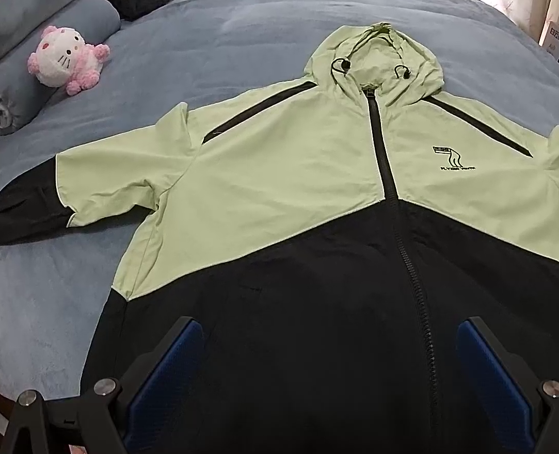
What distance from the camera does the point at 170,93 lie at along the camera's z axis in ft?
1.78

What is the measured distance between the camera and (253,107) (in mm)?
450

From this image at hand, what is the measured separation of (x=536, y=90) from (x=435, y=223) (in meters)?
0.52

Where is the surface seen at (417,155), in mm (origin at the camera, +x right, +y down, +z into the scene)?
(179, -96, 381)

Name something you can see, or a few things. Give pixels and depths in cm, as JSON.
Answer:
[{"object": "zip", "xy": [388, 171], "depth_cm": 36.2}, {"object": "blue bed", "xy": [246, 17], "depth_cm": 73.7}]

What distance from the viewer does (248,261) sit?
295 mm

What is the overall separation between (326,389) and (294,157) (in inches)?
10.63

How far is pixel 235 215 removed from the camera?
0.33 meters

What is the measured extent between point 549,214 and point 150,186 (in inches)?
18.89

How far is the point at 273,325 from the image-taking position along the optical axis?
24.4 centimetres

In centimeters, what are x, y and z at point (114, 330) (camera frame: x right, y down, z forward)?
(-15.1, 9.0, 24.9)

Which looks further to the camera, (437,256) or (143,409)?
(437,256)

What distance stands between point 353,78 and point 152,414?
0.53 m

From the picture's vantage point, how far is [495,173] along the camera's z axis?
0.34 m

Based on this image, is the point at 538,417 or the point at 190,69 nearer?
the point at 538,417

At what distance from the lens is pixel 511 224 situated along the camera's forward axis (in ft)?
0.95

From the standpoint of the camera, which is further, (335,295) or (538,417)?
(335,295)

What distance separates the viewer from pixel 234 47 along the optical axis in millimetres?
628
